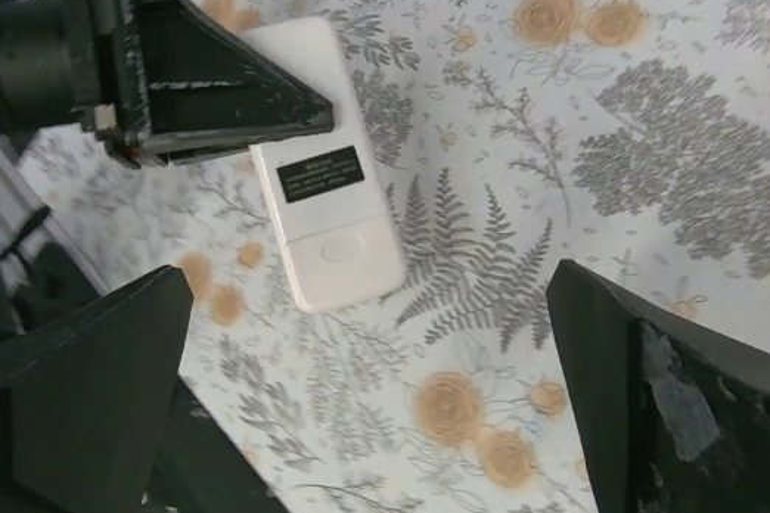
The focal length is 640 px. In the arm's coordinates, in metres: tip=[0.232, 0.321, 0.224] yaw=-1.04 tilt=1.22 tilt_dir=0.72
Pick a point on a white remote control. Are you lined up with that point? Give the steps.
White remote control: at (337, 236)
Going straight down, the gripper lands at: (570, 343)
Offset right in the image ≈ -0.075 m
Offset up in the image ≈ 0.043 m
Image right, in the arm's axes = (cos(yaw), sin(yaw)) = (cos(-1.04), sin(-1.04)) = (0.506, -0.862)
Image up, in the arm's axes = (-sin(yaw), cos(yaw)) = (0.862, 0.506)
Move = offset right × image right + offset up × image up = -0.075 × (0.506, -0.862) + 0.043 × (0.862, 0.506) = (-0.001, 0.086) m
New position = tip + move = (0.232, 0.321) + (-0.001, 0.086) = (0.231, 0.407) m
Length of the move = √((-0.001)² + 0.086²) = 0.086 m
Lined up (within 0.02 m)? 0.086 ≥ 0.02, so no
